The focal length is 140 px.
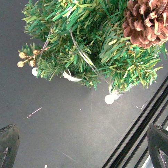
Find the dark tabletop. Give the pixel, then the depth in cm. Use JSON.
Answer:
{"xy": [33, 112], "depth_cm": 33.2}

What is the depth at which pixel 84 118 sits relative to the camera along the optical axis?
360 millimetres

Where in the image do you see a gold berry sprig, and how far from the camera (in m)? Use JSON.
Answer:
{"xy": [26, 60], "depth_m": 0.196}

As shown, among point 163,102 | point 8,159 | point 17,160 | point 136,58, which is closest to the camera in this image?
point 8,159

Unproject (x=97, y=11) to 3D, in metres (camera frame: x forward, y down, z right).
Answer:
(0.143, -0.075, 0.014)

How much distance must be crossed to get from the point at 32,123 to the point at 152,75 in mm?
281

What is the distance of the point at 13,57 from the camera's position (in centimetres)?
33.8

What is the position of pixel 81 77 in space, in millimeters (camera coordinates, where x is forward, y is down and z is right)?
(190, -9, -3)

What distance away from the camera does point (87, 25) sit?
14.9 centimetres

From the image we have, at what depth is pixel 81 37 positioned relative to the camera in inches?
6.84

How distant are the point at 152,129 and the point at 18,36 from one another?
36.8cm

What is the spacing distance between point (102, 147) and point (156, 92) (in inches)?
9.39

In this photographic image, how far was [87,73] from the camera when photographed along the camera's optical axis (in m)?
0.18

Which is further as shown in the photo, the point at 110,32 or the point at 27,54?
the point at 27,54

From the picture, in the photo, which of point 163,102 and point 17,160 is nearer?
point 17,160

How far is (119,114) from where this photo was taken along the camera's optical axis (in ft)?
1.27

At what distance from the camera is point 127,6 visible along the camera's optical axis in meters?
0.11

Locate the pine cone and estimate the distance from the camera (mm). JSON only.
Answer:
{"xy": [153, 21], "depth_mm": 99}

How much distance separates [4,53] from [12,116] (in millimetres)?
155

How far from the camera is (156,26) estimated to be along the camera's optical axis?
0.324ft
